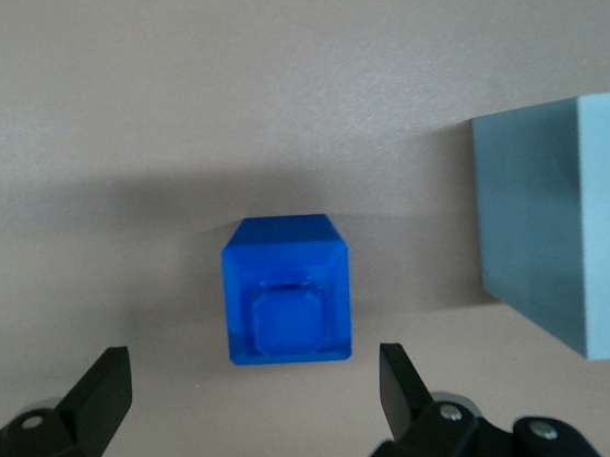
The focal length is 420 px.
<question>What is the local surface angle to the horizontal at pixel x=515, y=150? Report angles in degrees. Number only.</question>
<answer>88</answer>
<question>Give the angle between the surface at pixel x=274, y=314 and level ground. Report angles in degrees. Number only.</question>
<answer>1</answer>
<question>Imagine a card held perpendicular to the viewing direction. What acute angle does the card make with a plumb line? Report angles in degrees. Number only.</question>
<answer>80</answer>
